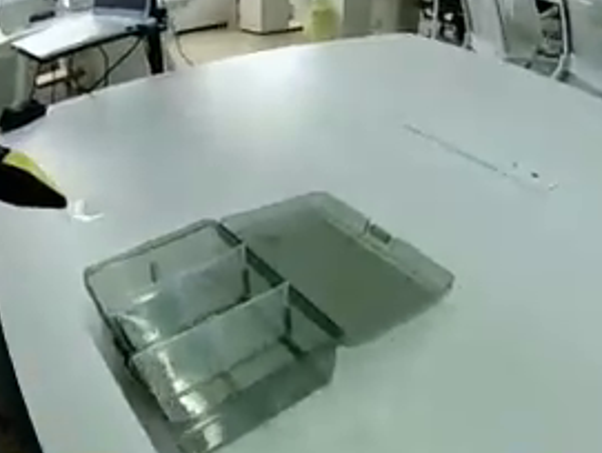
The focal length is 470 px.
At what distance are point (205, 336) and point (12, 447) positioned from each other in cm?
16.4

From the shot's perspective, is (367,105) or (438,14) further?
(438,14)

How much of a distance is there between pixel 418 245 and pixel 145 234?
0.263 meters

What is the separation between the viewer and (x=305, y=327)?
31.0 centimetres

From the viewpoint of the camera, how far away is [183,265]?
0.376 meters

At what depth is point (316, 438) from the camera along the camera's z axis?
265 mm

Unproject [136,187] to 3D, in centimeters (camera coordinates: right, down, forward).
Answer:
(-19.1, -4.7, 52.2)

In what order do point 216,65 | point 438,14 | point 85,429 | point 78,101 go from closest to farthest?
point 85,429
point 78,101
point 216,65
point 438,14

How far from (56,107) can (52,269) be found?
528 mm

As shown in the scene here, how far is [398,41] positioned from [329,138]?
74.5 centimetres

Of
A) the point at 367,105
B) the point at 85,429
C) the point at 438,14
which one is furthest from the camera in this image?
the point at 438,14

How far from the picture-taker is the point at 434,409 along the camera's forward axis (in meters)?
0.280

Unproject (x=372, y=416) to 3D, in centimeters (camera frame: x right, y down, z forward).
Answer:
(4.5, 12.0, 27.8)

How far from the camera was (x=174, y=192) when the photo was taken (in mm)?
511

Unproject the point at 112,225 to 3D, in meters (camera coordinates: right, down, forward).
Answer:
(-0.194, -0.003, 0.457)

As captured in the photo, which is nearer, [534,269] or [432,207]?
[534,269]

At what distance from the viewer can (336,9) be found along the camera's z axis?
391.6 cm

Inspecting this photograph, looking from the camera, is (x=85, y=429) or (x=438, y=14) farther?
(x=438, y=14)

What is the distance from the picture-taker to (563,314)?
351 mm

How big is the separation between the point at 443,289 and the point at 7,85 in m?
2.339

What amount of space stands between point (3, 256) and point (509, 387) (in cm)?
47.6

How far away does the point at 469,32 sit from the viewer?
7.750ft

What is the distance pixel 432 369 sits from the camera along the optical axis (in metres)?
0.309
